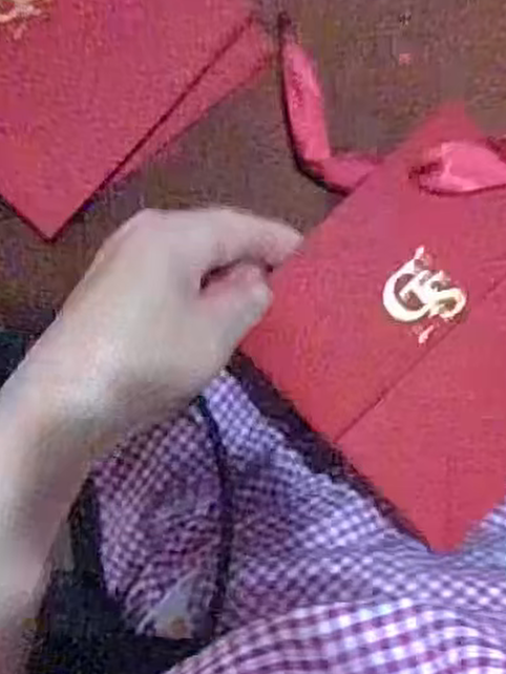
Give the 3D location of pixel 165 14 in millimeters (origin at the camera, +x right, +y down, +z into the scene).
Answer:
(-40, -146, 389)

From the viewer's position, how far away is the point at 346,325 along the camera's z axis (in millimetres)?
346

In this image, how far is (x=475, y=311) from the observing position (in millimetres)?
349

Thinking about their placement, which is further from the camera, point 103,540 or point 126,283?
point 103,540

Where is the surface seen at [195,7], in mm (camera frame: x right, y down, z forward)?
(-26, -149, 390)

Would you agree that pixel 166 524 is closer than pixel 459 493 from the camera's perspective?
No

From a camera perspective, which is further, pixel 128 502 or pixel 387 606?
pixel 128 502

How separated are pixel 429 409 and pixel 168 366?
0.410 ft

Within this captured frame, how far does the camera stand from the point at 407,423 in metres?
0.35

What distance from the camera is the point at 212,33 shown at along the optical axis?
1.271ft

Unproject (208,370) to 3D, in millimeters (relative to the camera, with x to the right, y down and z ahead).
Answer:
(-17, 13, 300)

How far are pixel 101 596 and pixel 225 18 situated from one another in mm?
285

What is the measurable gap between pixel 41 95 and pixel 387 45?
16.0cm

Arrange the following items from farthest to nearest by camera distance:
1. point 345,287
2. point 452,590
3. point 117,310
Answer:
point 345,287 > point 452,590 > point 117,310

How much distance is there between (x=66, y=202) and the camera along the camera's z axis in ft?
1.23

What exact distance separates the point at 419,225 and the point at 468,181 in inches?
1.10

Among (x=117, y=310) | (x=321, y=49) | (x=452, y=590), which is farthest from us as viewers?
(x=321, y=49)

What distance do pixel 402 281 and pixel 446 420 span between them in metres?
0.06

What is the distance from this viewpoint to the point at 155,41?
387 mm

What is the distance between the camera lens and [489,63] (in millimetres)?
377

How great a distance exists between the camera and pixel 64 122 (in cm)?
38.2

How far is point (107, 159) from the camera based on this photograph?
0.38 m

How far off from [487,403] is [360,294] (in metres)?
0.07
